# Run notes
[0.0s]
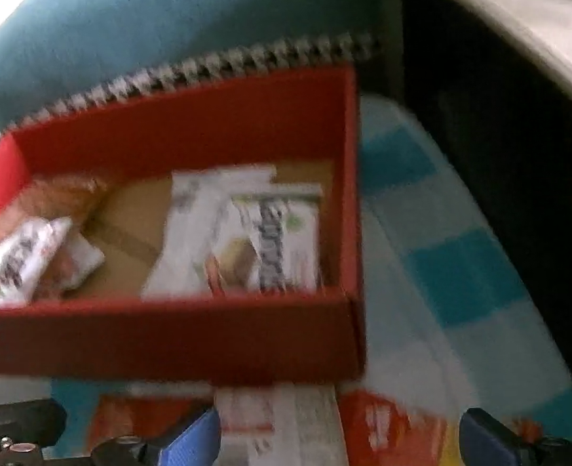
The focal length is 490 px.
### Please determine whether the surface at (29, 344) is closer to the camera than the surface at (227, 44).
yes

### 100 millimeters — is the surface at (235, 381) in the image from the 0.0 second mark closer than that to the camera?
no

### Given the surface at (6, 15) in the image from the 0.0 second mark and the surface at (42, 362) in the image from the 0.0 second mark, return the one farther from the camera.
surface at (6, 15) in the image from the 0.0 second mark

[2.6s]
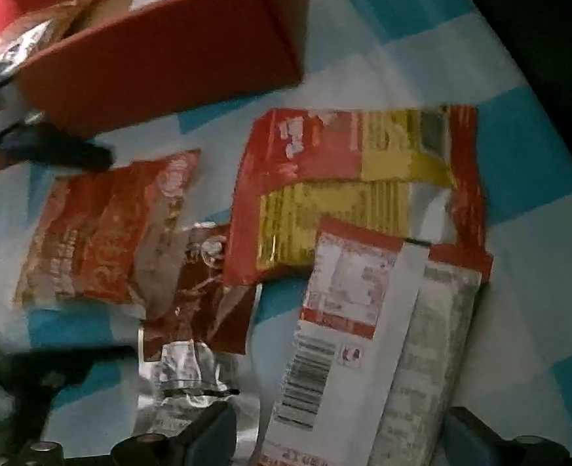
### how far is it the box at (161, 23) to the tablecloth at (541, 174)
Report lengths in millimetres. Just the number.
168

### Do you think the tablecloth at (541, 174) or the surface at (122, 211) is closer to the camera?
tablecloth at (541, 174)

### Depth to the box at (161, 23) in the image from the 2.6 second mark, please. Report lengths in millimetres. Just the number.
193

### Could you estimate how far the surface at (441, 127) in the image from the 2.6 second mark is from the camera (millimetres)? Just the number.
177

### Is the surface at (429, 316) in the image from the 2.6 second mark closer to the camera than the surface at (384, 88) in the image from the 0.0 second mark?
yes

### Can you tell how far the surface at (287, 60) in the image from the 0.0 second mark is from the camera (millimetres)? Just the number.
356

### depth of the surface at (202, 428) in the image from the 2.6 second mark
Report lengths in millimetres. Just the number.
108

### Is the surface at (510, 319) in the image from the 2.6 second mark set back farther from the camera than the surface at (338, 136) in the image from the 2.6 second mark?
no

